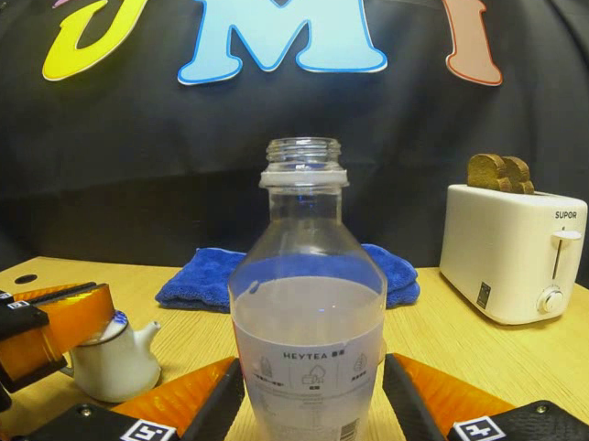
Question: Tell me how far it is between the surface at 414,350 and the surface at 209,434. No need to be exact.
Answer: 23 cm

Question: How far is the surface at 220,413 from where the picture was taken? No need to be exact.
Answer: 9 cm

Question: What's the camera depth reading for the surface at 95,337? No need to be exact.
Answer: 15 cm

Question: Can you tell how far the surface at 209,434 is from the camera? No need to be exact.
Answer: 8 cm

